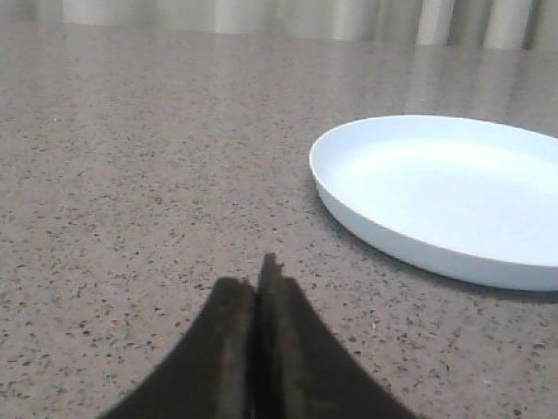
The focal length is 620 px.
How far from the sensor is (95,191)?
33.0 cm

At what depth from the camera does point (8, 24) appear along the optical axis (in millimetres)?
665

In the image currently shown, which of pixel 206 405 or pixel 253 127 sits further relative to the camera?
pixel 253 127

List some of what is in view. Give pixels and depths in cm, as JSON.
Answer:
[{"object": "plate", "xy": [485, 199], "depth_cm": 36.2}]

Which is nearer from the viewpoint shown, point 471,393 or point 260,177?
point 471,393

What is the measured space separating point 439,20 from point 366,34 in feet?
0.279

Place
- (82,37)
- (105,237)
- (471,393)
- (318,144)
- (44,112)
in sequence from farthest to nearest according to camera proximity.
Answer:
(82,37), (44,112), (318,144), (105,237), (471,393)

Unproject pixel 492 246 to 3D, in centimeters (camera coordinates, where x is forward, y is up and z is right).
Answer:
(31.3, -1.8, 10.5)

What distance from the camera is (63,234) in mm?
289

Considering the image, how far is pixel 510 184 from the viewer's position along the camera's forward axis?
0.385m

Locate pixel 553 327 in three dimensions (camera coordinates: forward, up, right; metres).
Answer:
(0.258, -0.047, 0.111)

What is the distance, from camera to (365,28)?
0.729 m

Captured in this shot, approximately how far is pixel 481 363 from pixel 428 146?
0.683 feet

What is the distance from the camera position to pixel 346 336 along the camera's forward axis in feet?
0.793

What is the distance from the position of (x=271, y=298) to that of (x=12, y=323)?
0.514ft

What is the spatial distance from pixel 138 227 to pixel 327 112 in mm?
226

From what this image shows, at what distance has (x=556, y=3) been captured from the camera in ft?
2.447

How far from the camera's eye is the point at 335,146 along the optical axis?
378 mm
